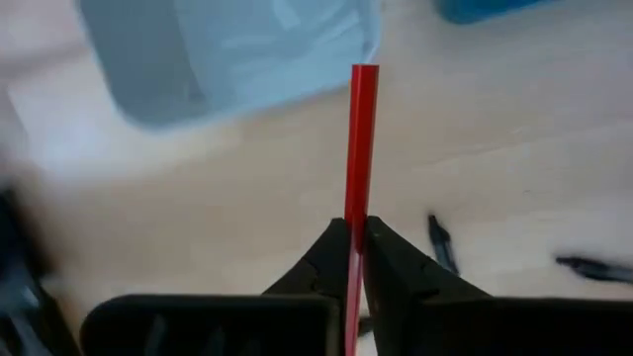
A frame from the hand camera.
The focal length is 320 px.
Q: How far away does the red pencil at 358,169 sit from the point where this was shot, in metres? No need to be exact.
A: Relative to the camera, the red pencil at 358,169 sits at a depth of 0.09 metres.
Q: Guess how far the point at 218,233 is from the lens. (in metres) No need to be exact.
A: The distance from the camera to the point at 218,233 is 0.27 metres.
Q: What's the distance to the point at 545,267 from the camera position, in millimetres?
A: From where the picture was taken, the point at 545,267 is about 230 millimetres away.
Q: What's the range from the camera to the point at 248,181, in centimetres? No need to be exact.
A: The distance between the lens and the point at 248,181 is 25 centimetres.
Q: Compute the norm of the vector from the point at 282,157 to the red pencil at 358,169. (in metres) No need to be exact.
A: The distance of the point at 282,157 from the red pencil at 358,169 is about 0.15 metres.
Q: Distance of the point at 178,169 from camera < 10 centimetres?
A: Nope
